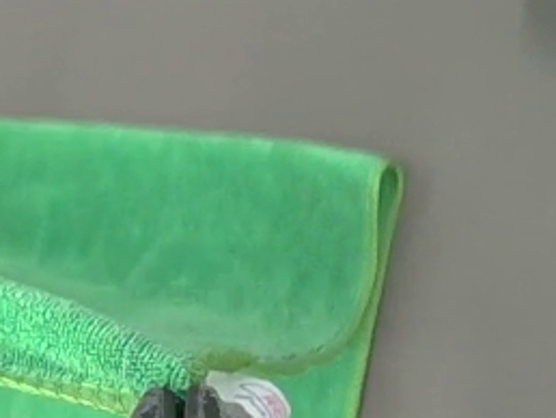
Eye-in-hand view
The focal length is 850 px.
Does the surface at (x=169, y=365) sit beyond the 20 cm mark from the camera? No
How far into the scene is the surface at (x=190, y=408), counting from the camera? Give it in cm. 12.9 cm
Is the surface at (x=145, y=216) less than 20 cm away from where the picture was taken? No
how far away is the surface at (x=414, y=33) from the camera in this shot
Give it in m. 0.383 m
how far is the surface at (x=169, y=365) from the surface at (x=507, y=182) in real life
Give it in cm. 23.0 cm
